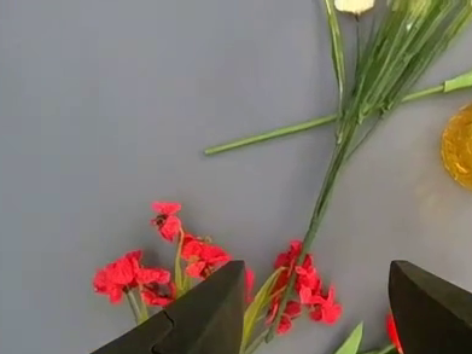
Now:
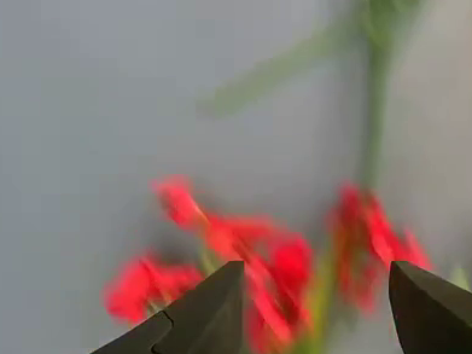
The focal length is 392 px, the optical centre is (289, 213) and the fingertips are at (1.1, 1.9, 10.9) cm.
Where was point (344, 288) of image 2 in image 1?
[272, 314]
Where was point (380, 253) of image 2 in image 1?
[302, 296]
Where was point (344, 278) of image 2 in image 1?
[273, 307]
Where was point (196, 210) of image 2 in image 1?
[176, 229]
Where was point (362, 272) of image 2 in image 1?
[286, 306]
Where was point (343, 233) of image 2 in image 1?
[281, 274]
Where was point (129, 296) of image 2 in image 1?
[114, 281]
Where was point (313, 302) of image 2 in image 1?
[246, 318]
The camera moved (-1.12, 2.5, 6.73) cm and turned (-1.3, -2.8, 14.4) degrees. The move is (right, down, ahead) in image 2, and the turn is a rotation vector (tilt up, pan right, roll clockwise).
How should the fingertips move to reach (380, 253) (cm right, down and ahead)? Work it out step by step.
Match in image 1: (302, 296)
Lens distortion: small
Corrected for the turn = (302, 296) rotated by (1.3, 2.8, -14.4) degrees = (340, 279)
Parallax in x = 340 − 380 = -40 px
Pixels from centre = 340 − 289 = 51 px
Depth = (focal length × move right − pixels from centre × move ahead) ÷ parallax = (392 × (-1.12) − 51 × 6.73) ÷ (-40) = (-439.04 − 343.23) ÷ (-40) = -782.27 ÷ (-40) = 19.6 cm
Right of the camera = (x − centre x) × depth ÷ focal length = (380 − 289) × 19.6 ÷ 392 = 4.6 cm
Down from the camera = (y − centre y) × depth ÷ focal length = (253 − 213) × 19.6 ÷ 392 = 2.0 cm
From the fingertips = (right, down, depth) − fingertips = (4.6, 2.0, 19.6) − (1.1, 1.9, 10.9) = (3.5, 0.1, 8.7) cm
Between the fingers? no
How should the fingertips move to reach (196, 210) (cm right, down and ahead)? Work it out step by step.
Match in image 1: (176, 229)
Lens distortion: small
Corrected for the turn = (176, 229) rotated by (1.3, 2.8, -14.4) degrees = (203, 245)
Parallax in y = 245 − 210 = 35 px
Pixels from centre = 245 − 213 = 32 px
Depth = (focal length × move down − pixels from centre × move ahead) ÷ parallax = (392 × 2.5 − 32 × 6.73) ÷ 35 = (980 − 215.36) ÷ 35 = 764.64 ÷ 35 = 21.8 cm
Right of the camera = (x − centre x) × depth ÷ focal length = (196 − 289) × 21.8 ÷ 392 = -5.2 cm
Down from the camera = (y − centre y) × depth ÷ focal length = (210 − 213) × 21.8 ÷ 392 = -0.2 cm
From the fingertips = (right, down, depth) − fingertips = (-5.2, -0.2, 21.8) − (1.1, 1.9, 10.9) = (-6.3, -2.1, 10.9) cm
Between the fingers? no
